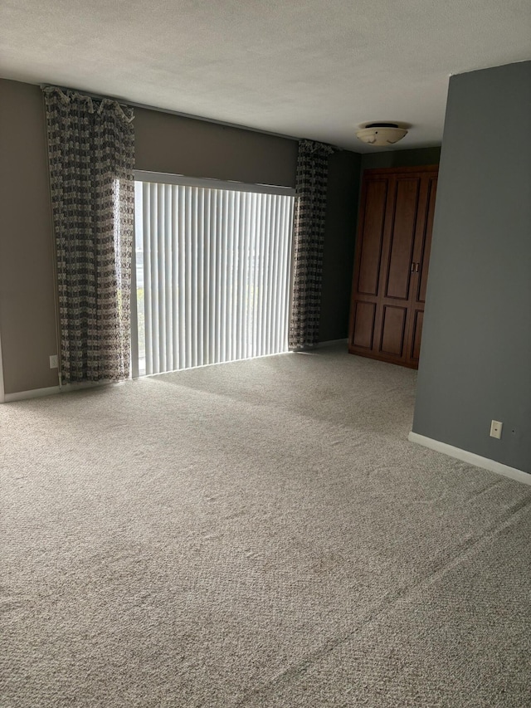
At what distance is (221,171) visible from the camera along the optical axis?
5430mm

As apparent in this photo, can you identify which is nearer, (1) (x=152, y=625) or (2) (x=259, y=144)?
(1) (x=152, y=625)

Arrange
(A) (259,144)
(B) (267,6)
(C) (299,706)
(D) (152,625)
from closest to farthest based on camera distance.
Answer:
(C) (299,706)
(D) (152,625)
(B) (267,6)
(A) (259,144)

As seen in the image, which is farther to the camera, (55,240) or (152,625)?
(55,240)

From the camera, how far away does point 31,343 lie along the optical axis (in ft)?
14.8

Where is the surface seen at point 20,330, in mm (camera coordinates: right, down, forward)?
(-2007, -190, 4418)

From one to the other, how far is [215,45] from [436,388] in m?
2.60

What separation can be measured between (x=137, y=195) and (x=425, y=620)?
4.09 meters

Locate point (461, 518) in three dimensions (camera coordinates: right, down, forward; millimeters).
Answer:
(1078, 903, 2965)

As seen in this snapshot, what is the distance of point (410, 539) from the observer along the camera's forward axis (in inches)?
108

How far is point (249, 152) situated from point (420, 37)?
3053 mm

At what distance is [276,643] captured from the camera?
202 centimetres

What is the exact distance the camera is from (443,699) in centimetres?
181

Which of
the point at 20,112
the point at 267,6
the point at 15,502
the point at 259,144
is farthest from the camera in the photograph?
the point at 259,144

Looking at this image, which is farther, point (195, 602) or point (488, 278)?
point (488, 278)

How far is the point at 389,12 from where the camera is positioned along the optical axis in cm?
250

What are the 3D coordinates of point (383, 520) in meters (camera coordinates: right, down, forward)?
(0.64, 0.89, 2.91)

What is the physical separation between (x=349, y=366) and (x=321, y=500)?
3.17 m

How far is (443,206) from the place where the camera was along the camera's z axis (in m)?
3.60

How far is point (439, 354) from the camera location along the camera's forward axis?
3756 millimetres

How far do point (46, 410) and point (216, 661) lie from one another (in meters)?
2.93

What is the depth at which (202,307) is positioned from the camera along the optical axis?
5.59 m

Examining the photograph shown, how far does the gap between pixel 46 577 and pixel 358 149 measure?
5922 millimetres
